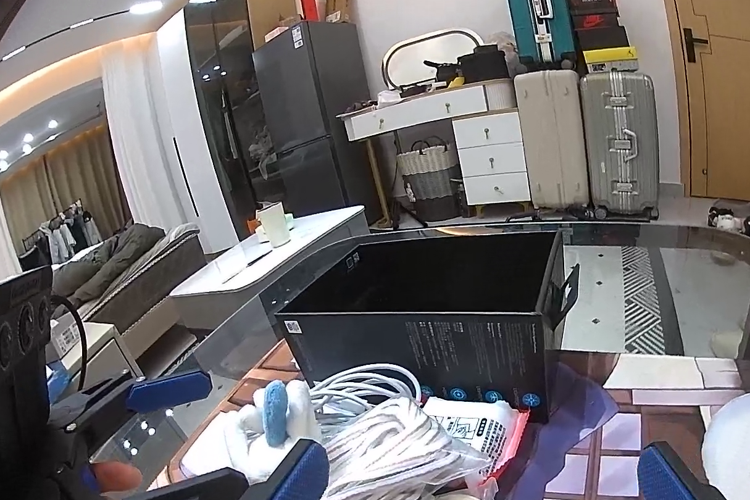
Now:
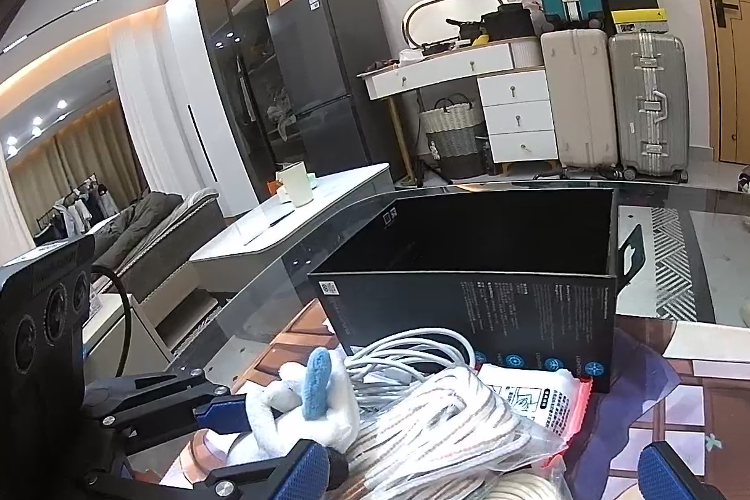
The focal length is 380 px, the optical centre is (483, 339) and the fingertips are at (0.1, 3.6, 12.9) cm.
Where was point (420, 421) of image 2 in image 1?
[365, 442]
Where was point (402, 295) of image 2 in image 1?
[358, 335]
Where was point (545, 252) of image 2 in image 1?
[489, 293]
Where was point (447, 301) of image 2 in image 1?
[395, 339]
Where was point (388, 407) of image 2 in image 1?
[340, 431]
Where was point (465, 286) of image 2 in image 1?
[409, 326]
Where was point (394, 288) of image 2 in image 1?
[351, 328]
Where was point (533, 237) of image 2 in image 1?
[483, 280]
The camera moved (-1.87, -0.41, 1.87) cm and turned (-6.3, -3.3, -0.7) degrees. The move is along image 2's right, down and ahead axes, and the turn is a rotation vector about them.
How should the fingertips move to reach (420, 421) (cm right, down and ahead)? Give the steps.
Match in image 1: (365, 442)
Lens distortion: too large to triangulate
Depth: about 14.3 cm
Right of the camera = (x - centre x) * depth / focal length = (420 - 483) * 14.3 / 380 = -2.4 cm
Down from the camera = (y - centre y) * depth / focal length = (421 - 339) * 14.3 / 380 = 3.1 cm
Offset = (right, down, depth) - fingertips = (-2.4, 3.1, 14.3) - (0.1, 3.6, 12.9) = (-2.5, -0.5, 1.4) cm
Between the fingers? maybe
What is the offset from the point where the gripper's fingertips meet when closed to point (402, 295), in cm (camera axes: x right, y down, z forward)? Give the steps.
Match in image 1: (358, 335)
Lens distortion: too large to triangulate
Depth: about 19.6 cm
Right of the camera = (x - centre x) * depth / focal length = (402 - 483) * 19.6 / 380 = -4.2 cm
Down from the camera = (y - centre y) * depth / focal length = (295 - 339) * 19.6 / 380 = -2.3 cm
Offset = (right, down, depth) - fingertips = (-4.2, -2.3, 19.6) - (0.1, 3.6, 12.9) = (-4.3, -5.9, 6.7) cm
Between the fingers? no
